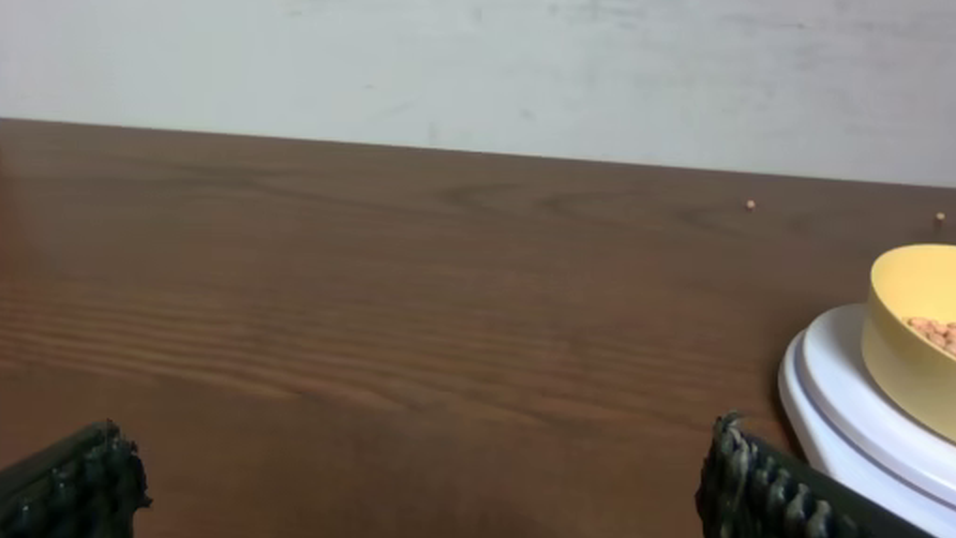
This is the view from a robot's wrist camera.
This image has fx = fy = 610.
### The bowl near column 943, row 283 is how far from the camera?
31.3 centimeters.

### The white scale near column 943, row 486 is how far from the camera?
25.2 centimeters.

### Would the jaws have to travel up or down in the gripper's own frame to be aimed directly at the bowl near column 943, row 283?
Down.

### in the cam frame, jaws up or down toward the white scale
Down.

